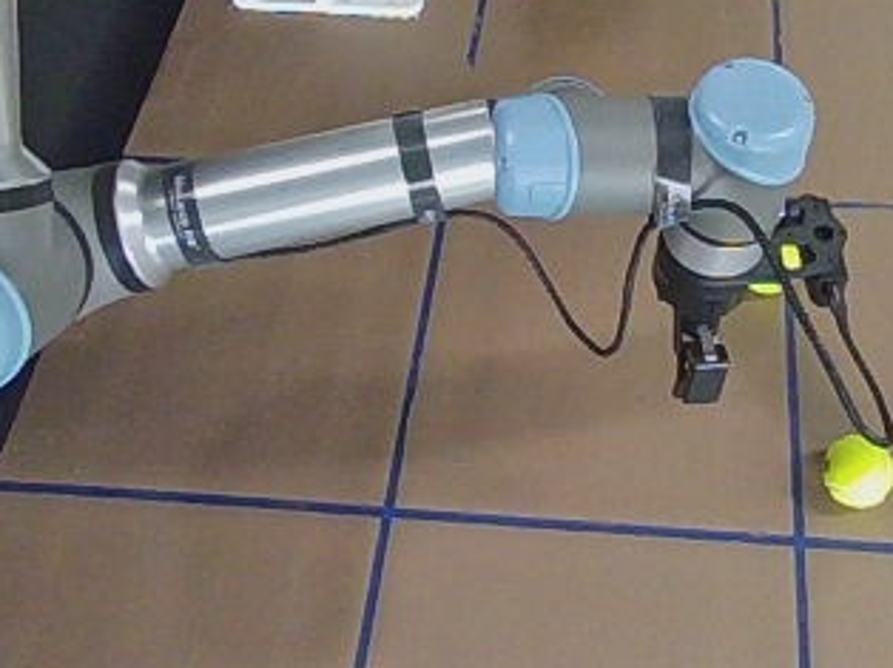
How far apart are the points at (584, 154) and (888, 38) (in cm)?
88.9
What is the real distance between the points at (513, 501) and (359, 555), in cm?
15.3
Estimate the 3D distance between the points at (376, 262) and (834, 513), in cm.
55.9
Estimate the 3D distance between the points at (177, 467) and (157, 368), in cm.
11.9
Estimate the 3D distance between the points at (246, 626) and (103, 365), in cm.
33.4
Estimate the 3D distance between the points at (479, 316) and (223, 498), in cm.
31.5
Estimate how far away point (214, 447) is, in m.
1.06
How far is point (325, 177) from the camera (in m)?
0.73
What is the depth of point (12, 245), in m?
0.59
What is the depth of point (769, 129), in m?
0.61
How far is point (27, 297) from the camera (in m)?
0.60
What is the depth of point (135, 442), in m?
1.06
